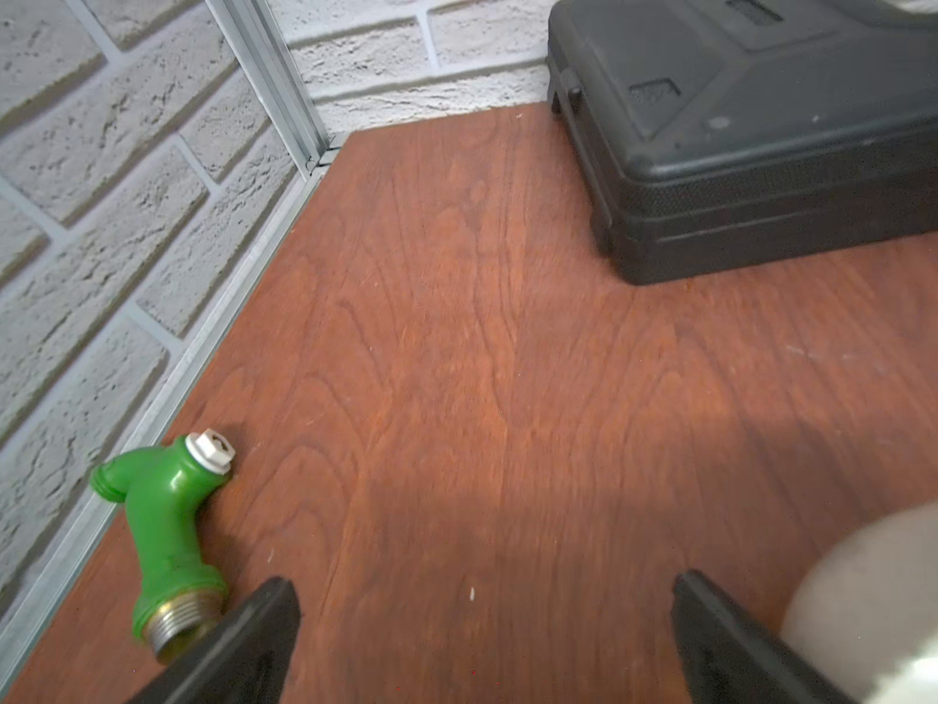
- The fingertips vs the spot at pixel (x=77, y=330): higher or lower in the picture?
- lower
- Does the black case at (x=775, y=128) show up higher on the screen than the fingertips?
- yes
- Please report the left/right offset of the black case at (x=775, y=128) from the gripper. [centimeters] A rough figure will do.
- right 11 cm
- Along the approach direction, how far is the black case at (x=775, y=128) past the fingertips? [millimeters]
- 109 mm
